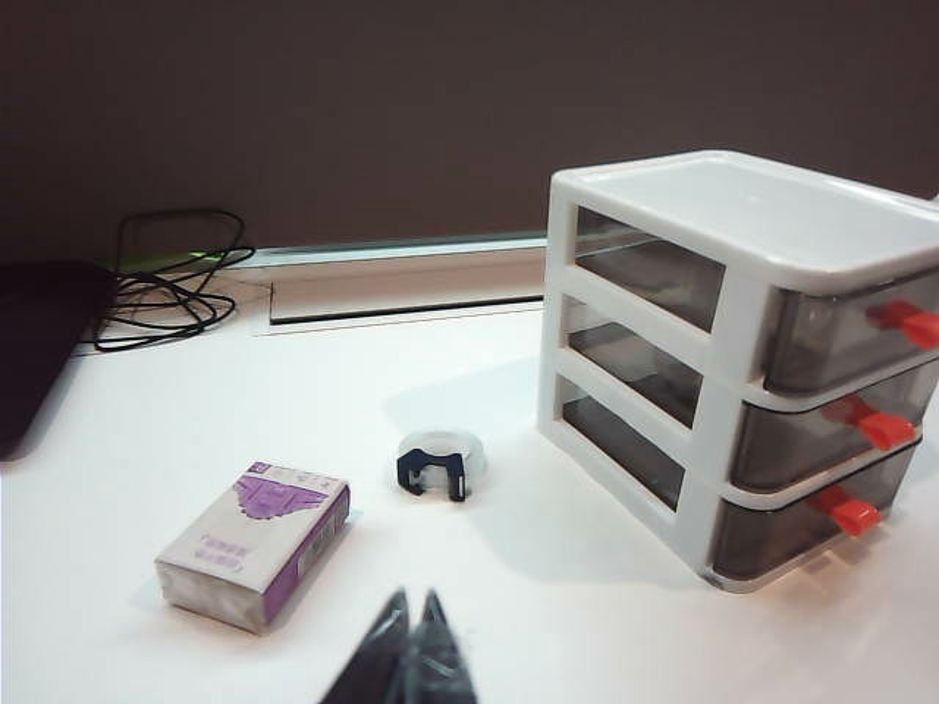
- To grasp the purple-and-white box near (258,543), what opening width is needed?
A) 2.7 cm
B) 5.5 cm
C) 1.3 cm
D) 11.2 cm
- B)
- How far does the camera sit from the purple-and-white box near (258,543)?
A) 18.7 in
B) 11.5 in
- B)
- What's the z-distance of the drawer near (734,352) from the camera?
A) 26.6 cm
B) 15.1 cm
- A)
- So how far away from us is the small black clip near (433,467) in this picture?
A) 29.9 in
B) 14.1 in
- B)
